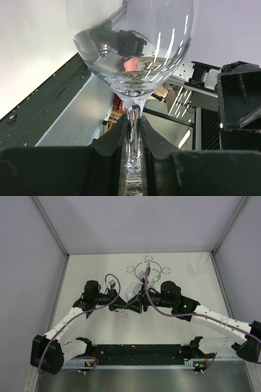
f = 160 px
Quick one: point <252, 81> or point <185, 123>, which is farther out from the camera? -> It would be point <185, 123>.
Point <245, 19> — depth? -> That's 61.4 centimeters.
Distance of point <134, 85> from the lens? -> Point <134, 85> sits about 11.2 centimeters away.
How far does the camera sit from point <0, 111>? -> Estimated at 24.4 centimeters.
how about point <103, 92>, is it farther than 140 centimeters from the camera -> nope
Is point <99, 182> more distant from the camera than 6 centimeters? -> nope
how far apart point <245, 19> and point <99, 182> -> Roughly 79.3 centimeters.
